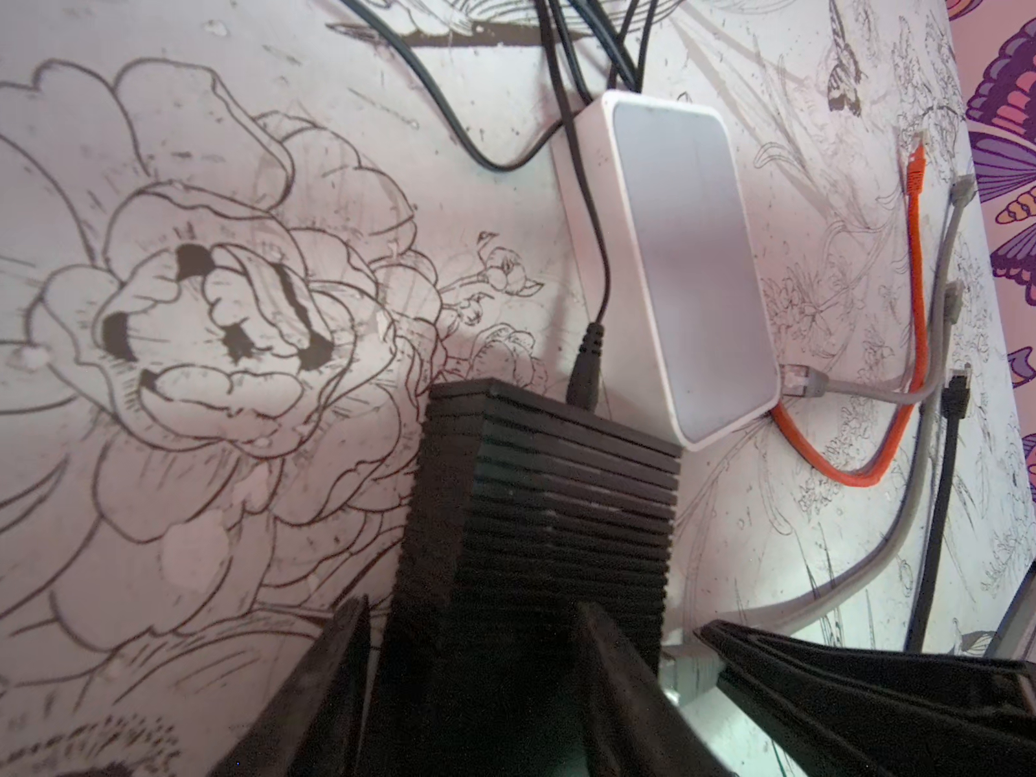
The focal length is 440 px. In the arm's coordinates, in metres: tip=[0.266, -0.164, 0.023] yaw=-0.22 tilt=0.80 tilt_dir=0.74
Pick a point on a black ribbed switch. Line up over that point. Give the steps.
Black ribbed switch: pixel (544, 512)
Spot straight below the gripper: (465, 632)
Gap right in the picture ≈ 0.012 m
Gap up in the picture ≈ 0.023 m
Picture right, in the arm's axes = (cos(yaw), sin(yaw)) = (cos(-0.22), sin(-0.22)) = (0.976, -0.218)
Picture up, in the arm's axes = (-sin(yaw), cos(yaw)) = (0.218, 0.976)
Move = gap right · picture right + gap up · picture up = 0.012 · (0.976, -0.218) + 0.023 · (0.218, 0.976) = (0.017, 0.020) m
Target = tip + move = (0.266, -0.164) + (0.017, 0.020) = (0.283, -0.144) m
Length of the move = √(0.017² + 0.020²) = 0.026 m
Lined up already (within 0.02 m)? 0.026 ≥ 0.02, so no
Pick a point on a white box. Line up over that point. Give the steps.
White box: pixel (679, 269)
Spot straight below the gripper: (465, 632)
Gap right in the picture ≈ 0.071 m
Gap up in the picture ≈ 0.089 m
Picture right, in the arm's axes = (cos(yaw), sin(yaw)) = (cos(-0.22), sin(-0.22)) = (0.976, -0.218)
Picture up, in the arm's axes = (-sin(yaw), cos(yaw)) = (0.218, 0.976)
Move = gap right · picture right + gap up · picture up = 0.071 · (0.976, -0.218) + 0.089 · (0.218, 0.976) = (0.089, 0.071) m
Target = tip + move = (0.266, -0.164) + (0.089, 0.071) = (0.355, -0.093) m
Length of the move = √(0.089² + 0.071²) = 0.114 m
Lined up already (within 0.02 m)? 0.114 ≥ 0.02, so no
